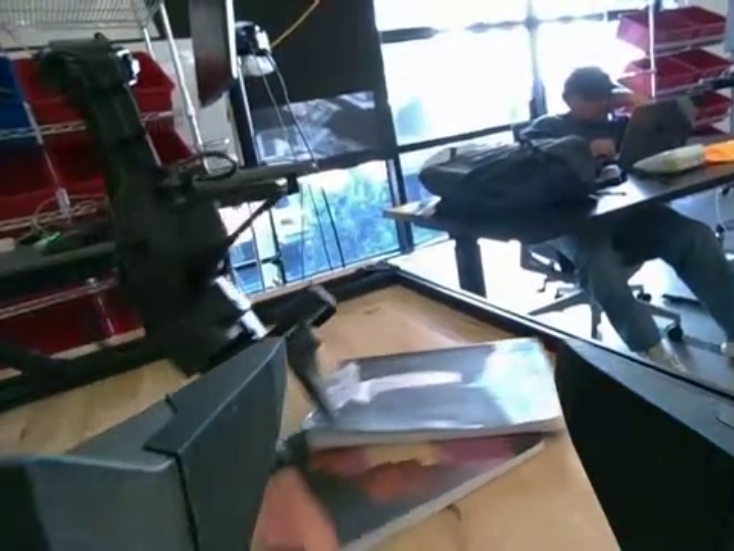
<question>is the surface at (457, 383) further away than 0.9 ft from cam</question>
<answer>Yep</answer>
<question>If you stretched a string from the surface at (551, 467) straight to the surface at (410, 29), how long would it be? [feet]</question>
<answer>12.8 ft</answer>
<question>which is deeper the surface at (563, 133) or the surface at (474, 31)</question>
<answer>The surface at (474, 31)</answer>
<question>Find the depth of the surface at (627, 58). [feet]</question>
<answer>12.8 ft</answer>
<question>What's the additional depth of the surface at (410, 29) compared with the surface at (551, 467)? [feet]</question>
<answer>11.0 ft</answer>
<question>Say how far the surface at (627, 58) is from the surface at (474, 31). [feet]</question>
<answer>4.2 ft</answer>
